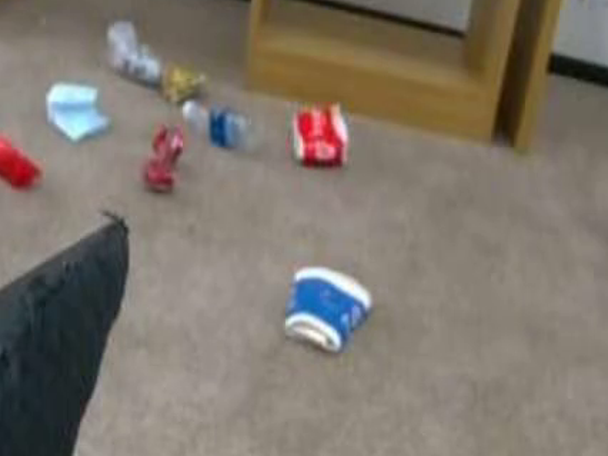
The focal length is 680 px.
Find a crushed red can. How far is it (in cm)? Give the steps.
Position in the image: (318, 126)
Endpoints: (293, 135), (347, 135)
Size in pixels = 347 - 293 = 54 px
Actual size: about 10.8 cm
Distance = focal length * actual size / size in pixels = 680 * 10.8 / 54 = 136.0 cm
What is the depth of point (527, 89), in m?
1.561
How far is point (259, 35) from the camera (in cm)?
152.5
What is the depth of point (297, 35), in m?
1.625
